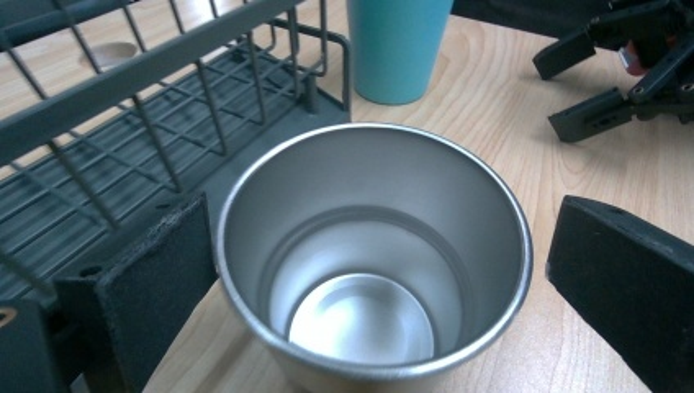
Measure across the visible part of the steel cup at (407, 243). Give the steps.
True span ≈ 7.5 cm
Edge pixels: (225, 287), (524, 216)
Span in the image = √((524 − 225)² + (287 − 216)²) = 307 px
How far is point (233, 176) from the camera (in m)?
0.189
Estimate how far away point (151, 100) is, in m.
0.201
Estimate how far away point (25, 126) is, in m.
0.088
